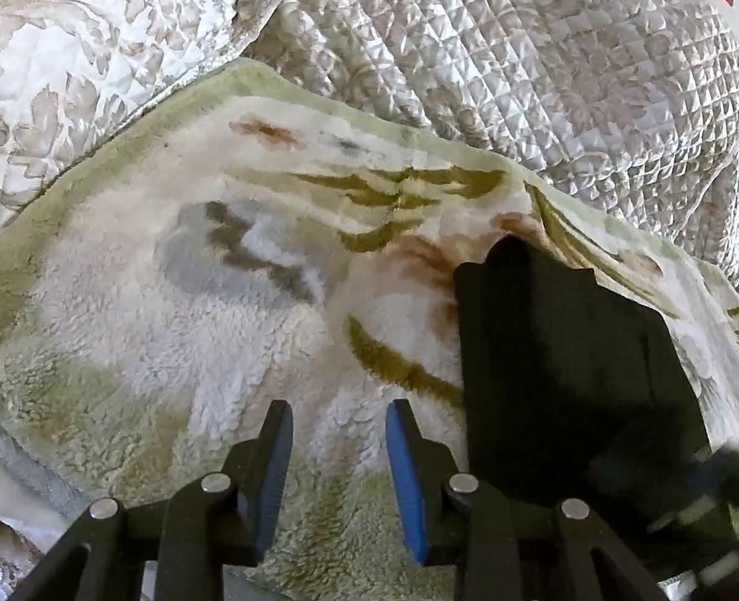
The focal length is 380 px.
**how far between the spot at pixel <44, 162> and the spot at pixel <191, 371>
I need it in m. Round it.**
0.18

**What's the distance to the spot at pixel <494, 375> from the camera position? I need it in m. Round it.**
0.18

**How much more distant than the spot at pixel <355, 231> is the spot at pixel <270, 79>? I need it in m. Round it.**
0.14

